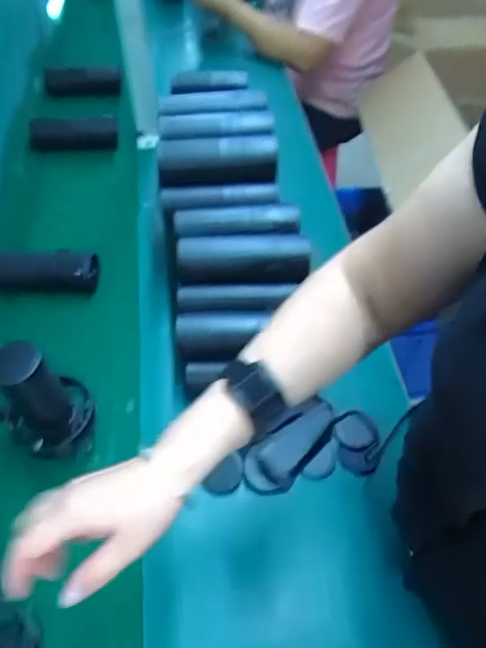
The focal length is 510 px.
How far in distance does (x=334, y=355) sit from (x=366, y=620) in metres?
0.375

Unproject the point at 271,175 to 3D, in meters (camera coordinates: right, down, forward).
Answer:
(0.041, -0.212, 0.731)

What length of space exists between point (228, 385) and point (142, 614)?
1.255 ft

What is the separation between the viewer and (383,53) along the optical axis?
1.599 metres

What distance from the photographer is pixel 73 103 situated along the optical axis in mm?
1174

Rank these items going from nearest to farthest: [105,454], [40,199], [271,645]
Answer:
[271,645] → [105,454] → [40,199]

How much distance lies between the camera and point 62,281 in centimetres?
80.4

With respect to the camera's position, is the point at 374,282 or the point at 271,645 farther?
the point at 271,645

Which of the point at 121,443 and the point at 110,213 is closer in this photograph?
the point at 121,443

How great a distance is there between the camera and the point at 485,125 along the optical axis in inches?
11.48

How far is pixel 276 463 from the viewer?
14.43 inches

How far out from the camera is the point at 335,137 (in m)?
1.574

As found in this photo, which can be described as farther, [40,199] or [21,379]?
[40,199]

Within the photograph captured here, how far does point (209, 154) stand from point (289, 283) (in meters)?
0.209

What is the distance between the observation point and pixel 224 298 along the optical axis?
0.651m

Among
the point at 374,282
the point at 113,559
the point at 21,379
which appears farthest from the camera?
the point at 21,379

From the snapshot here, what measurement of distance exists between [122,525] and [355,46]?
5.156ft

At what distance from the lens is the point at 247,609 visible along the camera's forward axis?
611 mm

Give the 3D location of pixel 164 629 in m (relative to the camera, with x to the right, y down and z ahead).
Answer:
(-0.091, 0.353, 0.594)

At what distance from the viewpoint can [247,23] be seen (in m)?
1.547

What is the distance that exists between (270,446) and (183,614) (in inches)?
13.98

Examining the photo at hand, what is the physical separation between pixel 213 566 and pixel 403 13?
5.521ft

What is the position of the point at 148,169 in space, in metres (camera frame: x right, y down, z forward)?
(-0.197, -0.323, 1.075)
